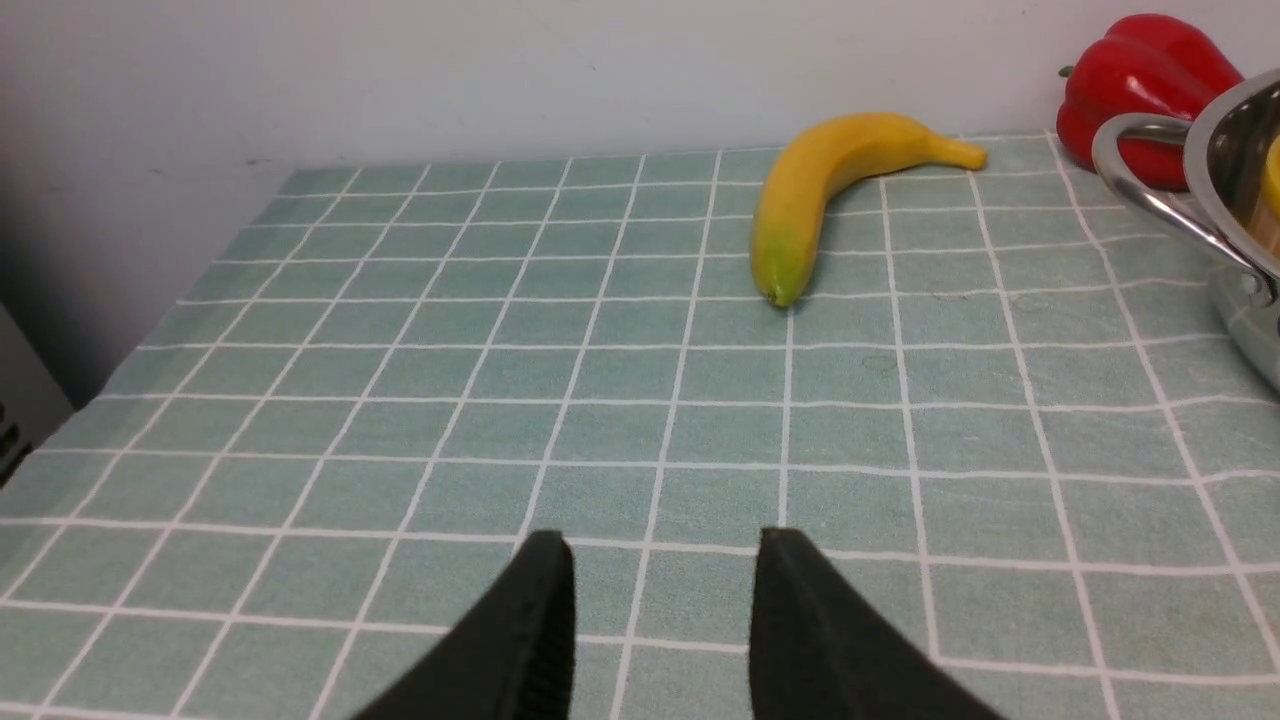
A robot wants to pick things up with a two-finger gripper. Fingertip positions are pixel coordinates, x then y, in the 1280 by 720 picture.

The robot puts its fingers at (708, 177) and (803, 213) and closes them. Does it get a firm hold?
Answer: No

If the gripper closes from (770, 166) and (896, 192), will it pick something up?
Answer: Yes

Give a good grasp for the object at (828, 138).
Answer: [[755, 183], [866, 211]]

